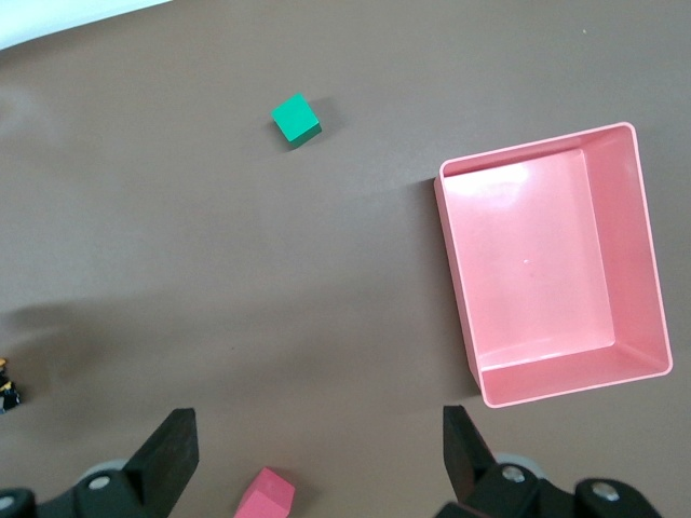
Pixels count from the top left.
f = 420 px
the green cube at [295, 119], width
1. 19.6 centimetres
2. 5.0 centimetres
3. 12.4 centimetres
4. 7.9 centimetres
2

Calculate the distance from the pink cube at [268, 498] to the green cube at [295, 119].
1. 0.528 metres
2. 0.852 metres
1

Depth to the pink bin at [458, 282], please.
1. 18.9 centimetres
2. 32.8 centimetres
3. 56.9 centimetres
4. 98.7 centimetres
3

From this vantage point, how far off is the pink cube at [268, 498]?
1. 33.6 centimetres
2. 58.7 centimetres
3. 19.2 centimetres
2

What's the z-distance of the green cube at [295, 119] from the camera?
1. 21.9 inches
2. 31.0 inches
1

